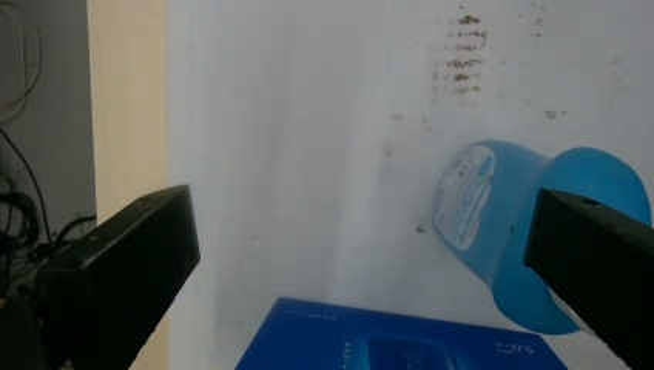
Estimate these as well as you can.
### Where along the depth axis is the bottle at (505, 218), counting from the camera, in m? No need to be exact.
0.16 m

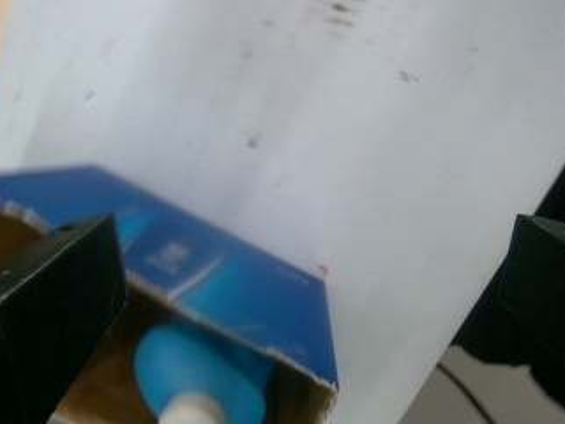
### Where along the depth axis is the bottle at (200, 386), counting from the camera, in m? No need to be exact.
0.20 m

